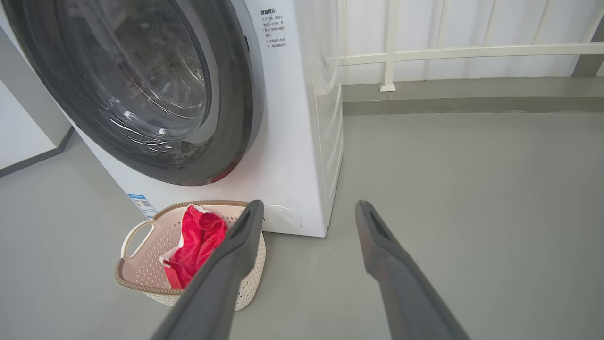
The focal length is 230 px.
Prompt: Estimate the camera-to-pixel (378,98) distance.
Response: about 1.13 metres

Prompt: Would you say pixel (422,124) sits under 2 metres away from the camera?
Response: yep

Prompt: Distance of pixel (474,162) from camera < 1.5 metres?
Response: yep

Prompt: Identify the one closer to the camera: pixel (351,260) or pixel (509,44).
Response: pixel (351,260)

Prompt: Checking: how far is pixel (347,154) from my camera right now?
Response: about 0.92 metres

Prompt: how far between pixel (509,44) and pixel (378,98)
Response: about 0.60 metres

